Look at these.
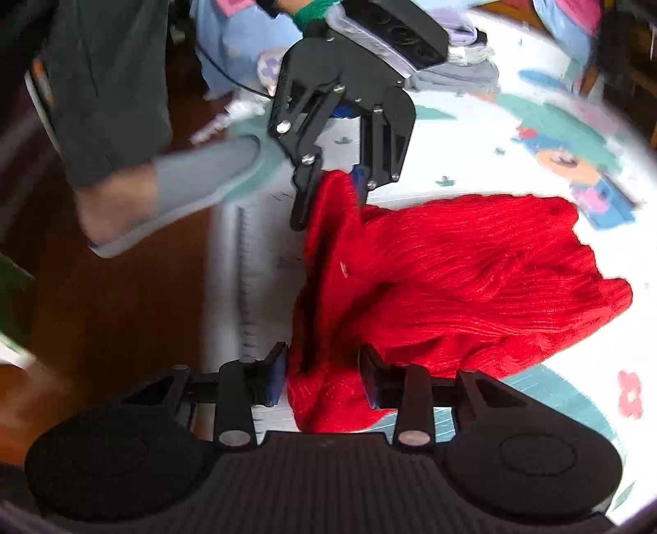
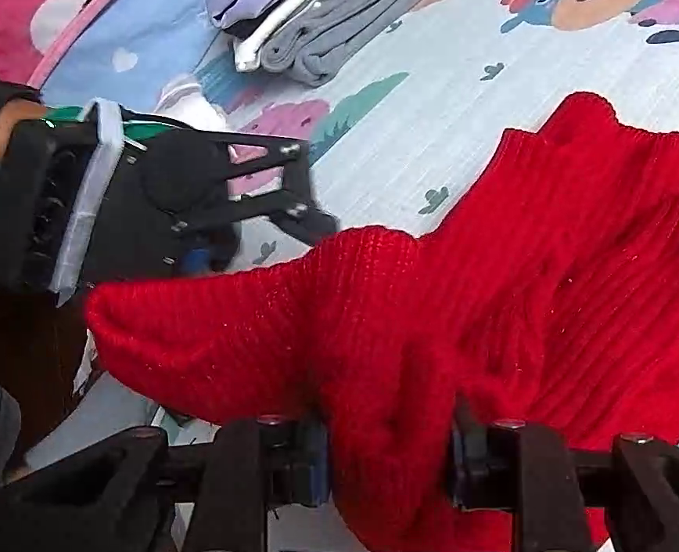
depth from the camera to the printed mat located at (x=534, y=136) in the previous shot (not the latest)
42.1 centimeters
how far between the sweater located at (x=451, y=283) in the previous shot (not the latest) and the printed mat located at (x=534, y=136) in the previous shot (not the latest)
45.0 centimeters
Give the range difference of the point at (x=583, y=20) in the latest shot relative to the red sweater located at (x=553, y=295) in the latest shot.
19.9 centimeters
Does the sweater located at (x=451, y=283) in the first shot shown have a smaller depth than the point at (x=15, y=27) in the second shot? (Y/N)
Y
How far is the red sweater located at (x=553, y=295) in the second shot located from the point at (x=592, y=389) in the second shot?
5.8 centimeters
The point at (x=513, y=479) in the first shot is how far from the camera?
3.7 centimeters
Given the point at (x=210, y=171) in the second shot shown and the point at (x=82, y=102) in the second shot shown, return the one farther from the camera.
the point at (x=82, y=102) in the second shot shown
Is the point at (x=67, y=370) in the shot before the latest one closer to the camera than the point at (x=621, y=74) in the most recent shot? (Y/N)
Y
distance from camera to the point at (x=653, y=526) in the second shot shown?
6.1 centimeters
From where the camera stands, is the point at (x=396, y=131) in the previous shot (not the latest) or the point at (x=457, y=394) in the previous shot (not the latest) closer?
the point at (x=457, y=394) in the previous shot (not the latest)
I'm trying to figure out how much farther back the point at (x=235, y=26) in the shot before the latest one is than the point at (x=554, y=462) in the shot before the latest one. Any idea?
47.4 centimeters
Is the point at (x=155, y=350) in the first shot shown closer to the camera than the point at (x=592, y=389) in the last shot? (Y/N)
N
